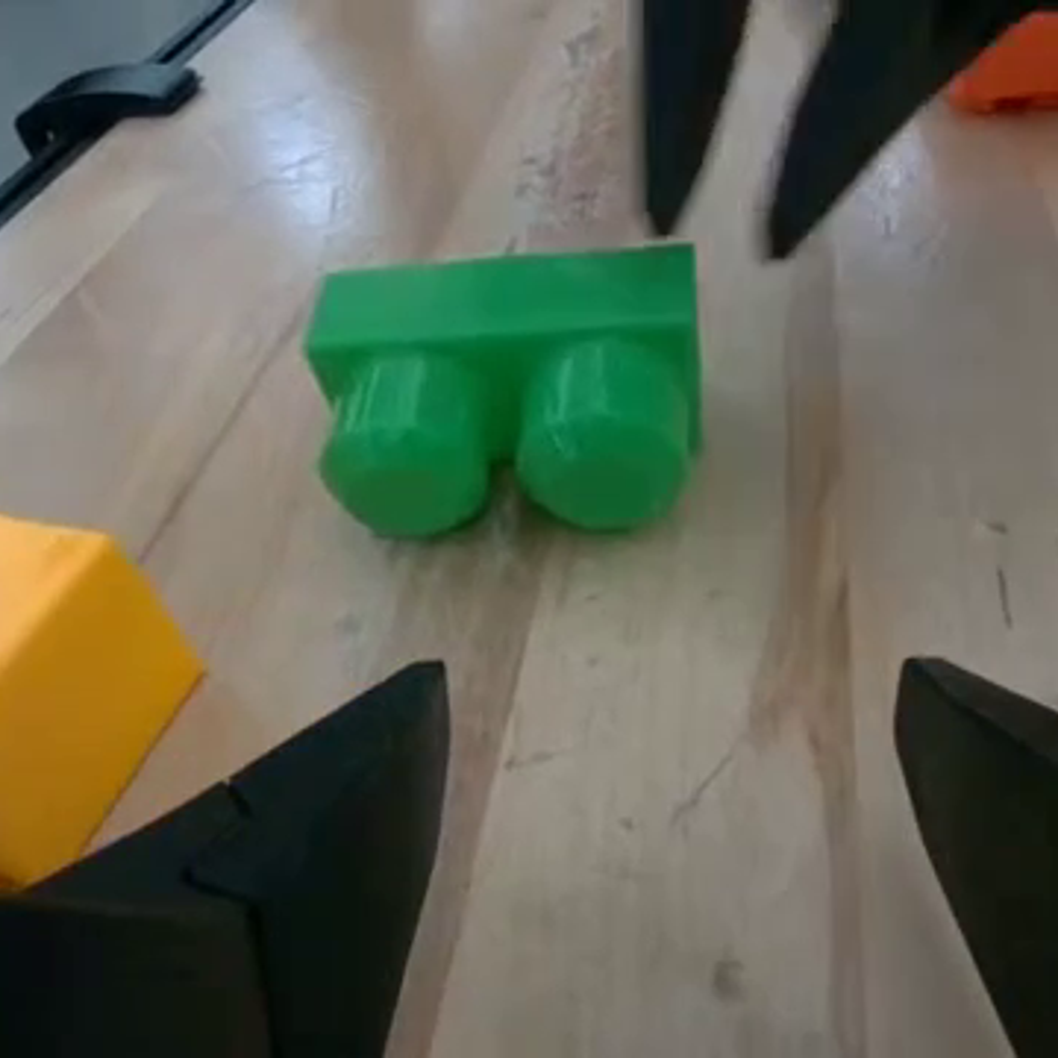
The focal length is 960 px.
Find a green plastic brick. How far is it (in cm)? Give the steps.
Location: (504, 357)
Endpoints: (334, 408), (698, 382)
Size in the image = √((698 − 334)² + (408 − 382)²) = 365 px
Real size ≈ 5.7 cm
Distance from the camera = focal length × real size ÷ size in the image = 960 × 5.7 ÷ 365 = 15.0 cm
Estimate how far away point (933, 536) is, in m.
0.149
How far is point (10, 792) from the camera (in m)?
0.117
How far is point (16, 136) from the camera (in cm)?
35.4
